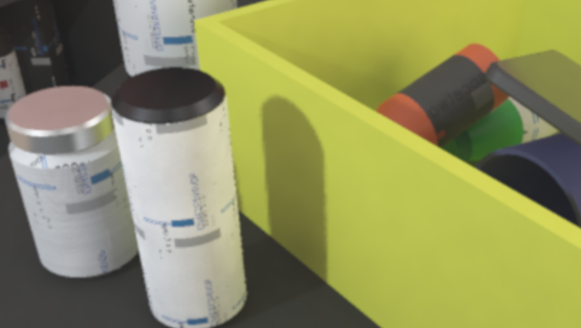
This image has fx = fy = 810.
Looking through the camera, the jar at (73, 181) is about 17 in away.
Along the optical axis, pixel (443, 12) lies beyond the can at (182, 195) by 8 in.
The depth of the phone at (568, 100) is 15 in.
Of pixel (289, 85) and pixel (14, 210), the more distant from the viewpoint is pixel (14, 210).
